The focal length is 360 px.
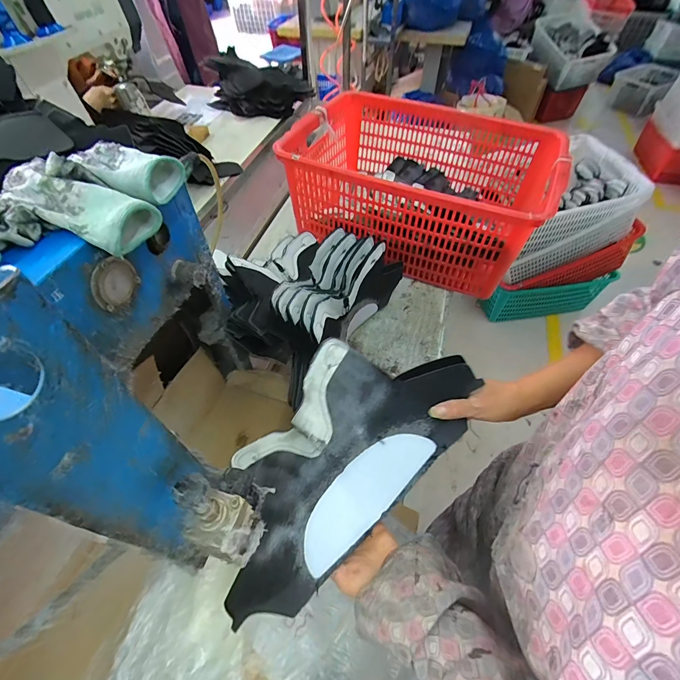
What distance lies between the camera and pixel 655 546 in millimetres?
181

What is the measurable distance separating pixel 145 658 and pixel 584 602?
0.576 metres

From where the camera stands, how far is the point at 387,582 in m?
0.363

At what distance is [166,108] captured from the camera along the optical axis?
1205mm

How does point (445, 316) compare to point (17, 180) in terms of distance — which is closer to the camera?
point (17, 180)

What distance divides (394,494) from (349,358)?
17.0cm

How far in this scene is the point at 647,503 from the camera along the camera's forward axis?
0.194 metres

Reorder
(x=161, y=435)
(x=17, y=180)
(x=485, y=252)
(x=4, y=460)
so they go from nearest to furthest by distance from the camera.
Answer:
1. (x=4, y=460)
2. (x=161, y=435)
3. (x=17, y=180)
4. (x=485, y=252)

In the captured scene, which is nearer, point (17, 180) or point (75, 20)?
point (17, 180)

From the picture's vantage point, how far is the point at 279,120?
1360 millimetres

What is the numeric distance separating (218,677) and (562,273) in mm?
1617

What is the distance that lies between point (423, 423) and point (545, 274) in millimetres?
1301

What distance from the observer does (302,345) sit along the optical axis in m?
0.579

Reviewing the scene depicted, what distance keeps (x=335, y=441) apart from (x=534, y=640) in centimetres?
26.1

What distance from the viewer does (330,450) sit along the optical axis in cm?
45.3

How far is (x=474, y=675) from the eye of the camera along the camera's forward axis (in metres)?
0.304

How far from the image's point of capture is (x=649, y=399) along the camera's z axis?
21.1 centimetres

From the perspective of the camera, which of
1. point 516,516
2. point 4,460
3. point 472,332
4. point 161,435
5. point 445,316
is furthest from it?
point 472,332

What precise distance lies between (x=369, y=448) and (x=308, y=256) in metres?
0.466

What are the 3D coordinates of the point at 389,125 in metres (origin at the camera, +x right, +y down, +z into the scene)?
(0.131, -0.570, 0.956)

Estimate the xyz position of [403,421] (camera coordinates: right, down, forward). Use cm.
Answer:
(7.6, 9.8, 43.6)

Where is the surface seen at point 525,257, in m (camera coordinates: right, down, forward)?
(0.695, -0.308, 1.350)

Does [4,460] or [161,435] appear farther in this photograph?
[161,435]
